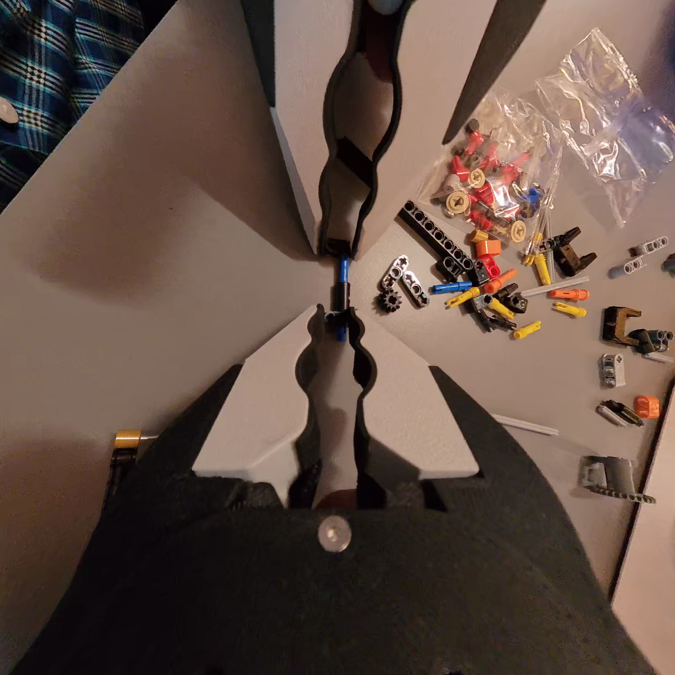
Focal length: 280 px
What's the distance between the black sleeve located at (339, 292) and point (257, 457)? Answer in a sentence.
Taking depth into account, the black sleeve located at (339, 292) and point (257, 457) are 10.4 cm apart.
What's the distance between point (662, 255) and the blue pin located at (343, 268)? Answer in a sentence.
Taking depth into account, point (662, 255) and the blue pin located at (343, 268) are 24.5 cm apart.
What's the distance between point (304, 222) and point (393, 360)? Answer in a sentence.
Taking depth into account, point (304, 222) and point (393, 360) are 8.7 cm apart.
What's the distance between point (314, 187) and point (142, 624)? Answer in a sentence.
Taking depth into account, point (314, 187) and point (142, 624) are 13.5 cm apart.
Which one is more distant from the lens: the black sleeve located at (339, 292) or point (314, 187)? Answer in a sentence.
Looking at the black sleeve located at (339, 292) and point (314, 187), the one further back is the black sleeve located at (339, 292).
